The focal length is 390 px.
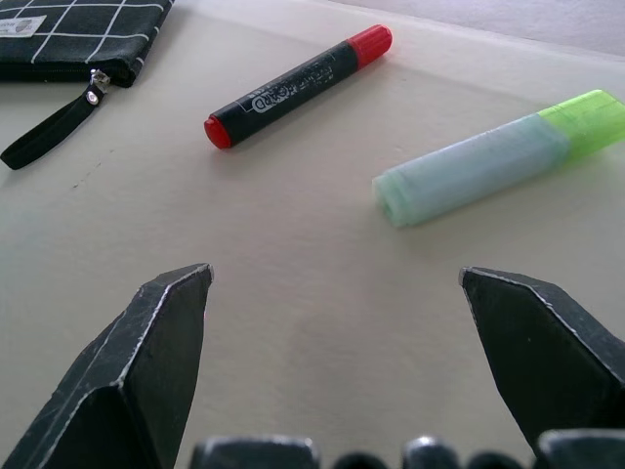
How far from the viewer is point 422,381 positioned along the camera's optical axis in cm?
11.1

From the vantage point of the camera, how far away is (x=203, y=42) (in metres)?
0.244

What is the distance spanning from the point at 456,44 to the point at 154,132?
172mm

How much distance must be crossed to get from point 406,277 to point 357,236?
25 millimetres

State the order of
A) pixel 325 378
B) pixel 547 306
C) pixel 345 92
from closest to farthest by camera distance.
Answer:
pixel 547 306
pixel 325 378
pixel 345 92

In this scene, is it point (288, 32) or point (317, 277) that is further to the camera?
point (288, 32)

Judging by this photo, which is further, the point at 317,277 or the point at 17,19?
the point at 17,19

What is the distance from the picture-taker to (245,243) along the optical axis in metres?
0.157

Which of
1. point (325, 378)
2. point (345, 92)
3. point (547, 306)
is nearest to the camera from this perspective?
point (547, 306)

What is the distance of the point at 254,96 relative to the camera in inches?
7.54

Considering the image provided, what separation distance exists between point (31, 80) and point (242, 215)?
0.198 m

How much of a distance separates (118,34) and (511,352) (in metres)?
0.282

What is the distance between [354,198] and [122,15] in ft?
0.730

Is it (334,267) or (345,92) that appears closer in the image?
(334,267)

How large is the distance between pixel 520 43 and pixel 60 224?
252 mm

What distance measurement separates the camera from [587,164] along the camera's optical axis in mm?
155

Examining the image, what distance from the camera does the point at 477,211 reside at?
149 mm

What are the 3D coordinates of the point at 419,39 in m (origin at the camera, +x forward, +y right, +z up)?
(0.218, 0.064, 0.111)

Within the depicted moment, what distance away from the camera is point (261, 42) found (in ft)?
0.763

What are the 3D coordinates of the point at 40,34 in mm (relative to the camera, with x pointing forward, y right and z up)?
(256, -179, 134)

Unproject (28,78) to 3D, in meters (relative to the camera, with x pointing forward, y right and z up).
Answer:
(0.249, -0.182, 0.102)

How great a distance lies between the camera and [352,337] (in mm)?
126

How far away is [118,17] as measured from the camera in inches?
10.26
